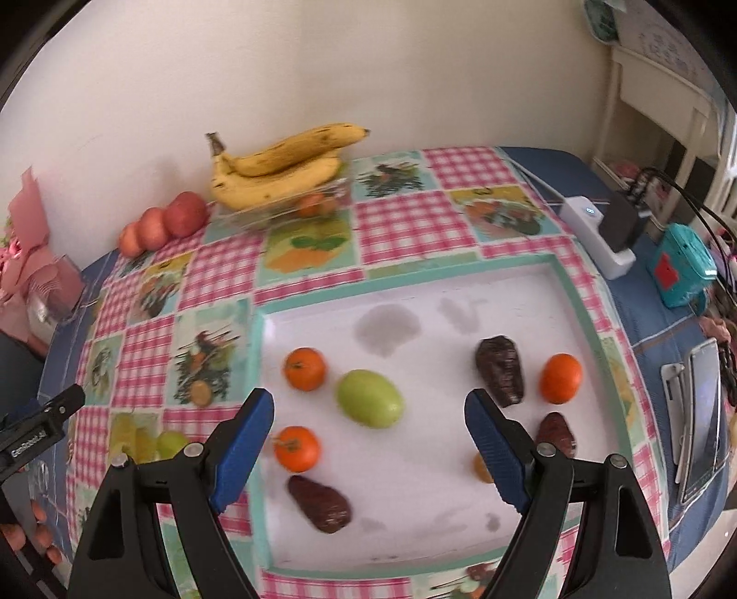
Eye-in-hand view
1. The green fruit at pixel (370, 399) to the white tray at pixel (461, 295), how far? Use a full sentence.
Taking depth into account, the green fruit at pixel (370, 399) and the white tray at pixel (461, 295) are 13.2 centimeters apart.
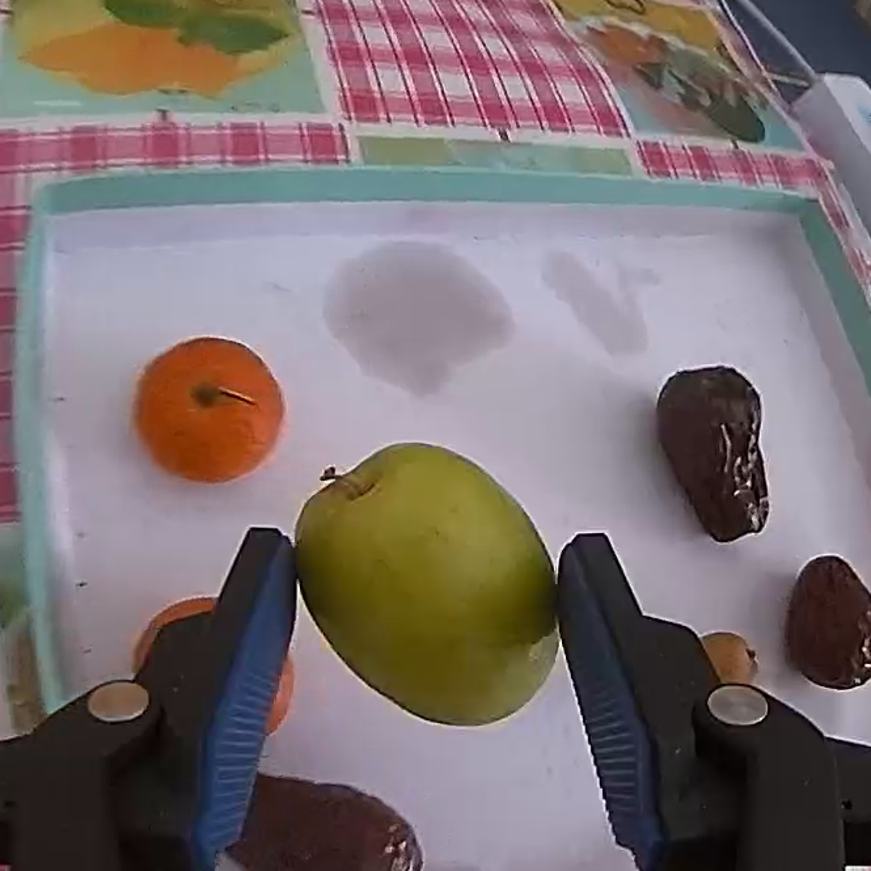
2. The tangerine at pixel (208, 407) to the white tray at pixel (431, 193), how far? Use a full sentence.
Taking depth into account, the tangerine at pixel (208, 407) and the white tray at pixel (431, 193) are 10.5 centimeters apart.
